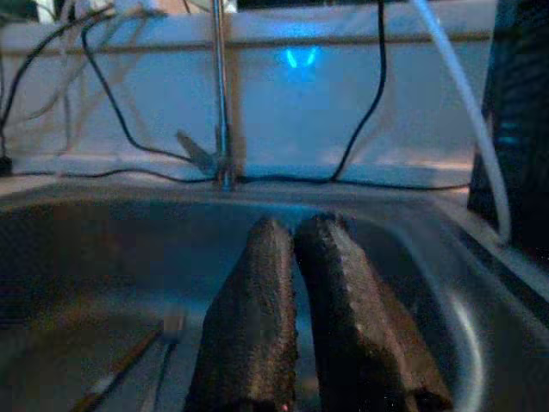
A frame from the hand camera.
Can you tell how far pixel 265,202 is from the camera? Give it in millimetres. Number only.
438

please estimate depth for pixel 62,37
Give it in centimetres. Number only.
47.8

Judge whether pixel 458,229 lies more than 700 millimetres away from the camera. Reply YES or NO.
NO.

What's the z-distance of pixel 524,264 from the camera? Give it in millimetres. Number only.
244

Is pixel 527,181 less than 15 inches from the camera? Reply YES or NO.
YES.

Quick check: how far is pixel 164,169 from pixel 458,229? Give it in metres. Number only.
0.413

